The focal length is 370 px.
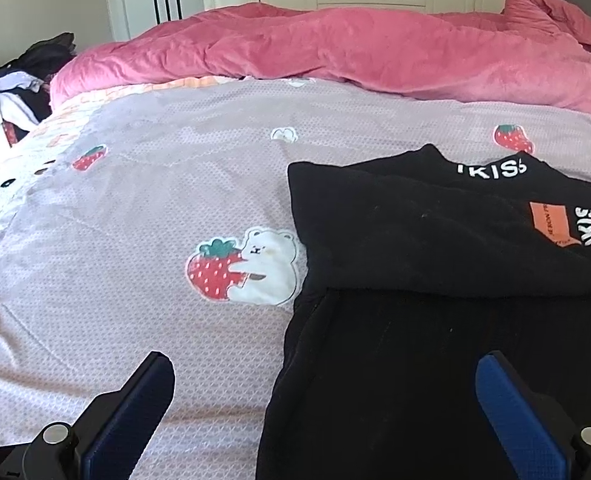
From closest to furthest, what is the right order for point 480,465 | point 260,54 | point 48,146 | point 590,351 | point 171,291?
point 480,465
point 590,351
point 171,291
point 48,146
point 260,54

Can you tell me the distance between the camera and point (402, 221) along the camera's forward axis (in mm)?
283

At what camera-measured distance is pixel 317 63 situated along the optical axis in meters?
0.635

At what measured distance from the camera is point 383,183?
1.055ft

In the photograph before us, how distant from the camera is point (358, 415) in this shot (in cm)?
17.5

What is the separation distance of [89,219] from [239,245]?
0.175 m

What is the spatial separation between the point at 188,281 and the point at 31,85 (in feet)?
5.551

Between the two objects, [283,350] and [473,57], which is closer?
[283,350]

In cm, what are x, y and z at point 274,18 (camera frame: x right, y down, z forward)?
(-6.1, -54.8, 80.9)

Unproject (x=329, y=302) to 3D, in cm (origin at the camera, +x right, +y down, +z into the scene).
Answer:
(2.2, 4.0, 23.6)

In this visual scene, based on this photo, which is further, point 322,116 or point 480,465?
point 322,116

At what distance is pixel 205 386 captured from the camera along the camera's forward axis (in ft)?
0.676

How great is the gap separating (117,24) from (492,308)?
144.25 inches

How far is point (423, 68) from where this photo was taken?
21.30 inches

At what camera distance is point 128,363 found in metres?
0.217

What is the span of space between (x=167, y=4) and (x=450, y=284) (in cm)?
345.3

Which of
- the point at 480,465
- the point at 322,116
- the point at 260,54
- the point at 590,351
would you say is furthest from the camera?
the point at 260,54

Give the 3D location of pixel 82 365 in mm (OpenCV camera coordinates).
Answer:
(-150, 84, 219)

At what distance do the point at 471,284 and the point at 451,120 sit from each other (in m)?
0.326

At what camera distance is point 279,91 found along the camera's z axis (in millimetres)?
562

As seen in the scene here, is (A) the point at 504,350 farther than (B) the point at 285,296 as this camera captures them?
No

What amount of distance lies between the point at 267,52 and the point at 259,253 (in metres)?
0.523

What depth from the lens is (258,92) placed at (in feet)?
1.849
